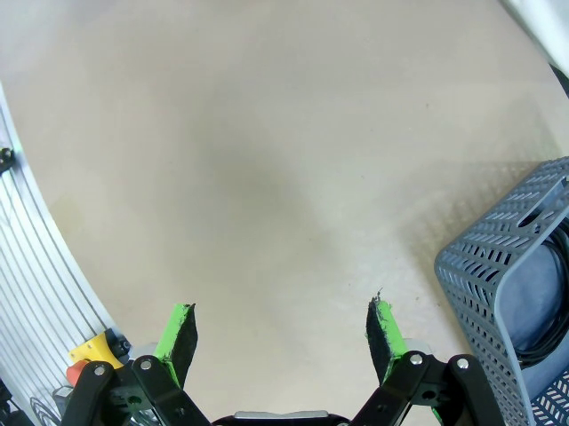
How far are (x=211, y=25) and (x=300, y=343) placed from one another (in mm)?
333

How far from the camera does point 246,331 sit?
0.299 meters

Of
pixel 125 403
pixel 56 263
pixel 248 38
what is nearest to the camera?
pixel 125 403

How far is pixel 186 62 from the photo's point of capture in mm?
285

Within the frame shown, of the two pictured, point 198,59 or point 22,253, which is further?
point 22,253

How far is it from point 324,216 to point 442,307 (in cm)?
15.2

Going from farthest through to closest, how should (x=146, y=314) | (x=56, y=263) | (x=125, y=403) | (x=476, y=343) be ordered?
(x=56, y=263), (x=146, y=314), (x=476, y=343), (x=125, y=403)

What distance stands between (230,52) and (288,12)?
7.3 centimetres

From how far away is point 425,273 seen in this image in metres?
0.288

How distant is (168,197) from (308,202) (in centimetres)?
13.3

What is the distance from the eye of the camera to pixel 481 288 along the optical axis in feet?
0.596

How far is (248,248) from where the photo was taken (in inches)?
11.56

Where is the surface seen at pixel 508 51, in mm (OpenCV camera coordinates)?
(258, -193, 268)

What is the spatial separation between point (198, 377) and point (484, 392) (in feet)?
0.999

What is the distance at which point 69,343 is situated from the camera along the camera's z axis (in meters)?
0.467

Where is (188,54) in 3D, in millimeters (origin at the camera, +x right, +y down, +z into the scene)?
(-96, -166, 284)

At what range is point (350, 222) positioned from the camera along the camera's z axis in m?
0.288

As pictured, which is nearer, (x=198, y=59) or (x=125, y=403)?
(x=125, y=403)

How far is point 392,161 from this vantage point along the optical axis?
0.283 m

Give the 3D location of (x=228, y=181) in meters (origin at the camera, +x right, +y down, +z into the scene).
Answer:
(-0.052, -0.035, 0.291)

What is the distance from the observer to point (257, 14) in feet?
0.915

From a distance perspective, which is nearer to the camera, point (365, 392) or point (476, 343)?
point (476, 343)

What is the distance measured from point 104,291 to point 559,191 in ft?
1.497
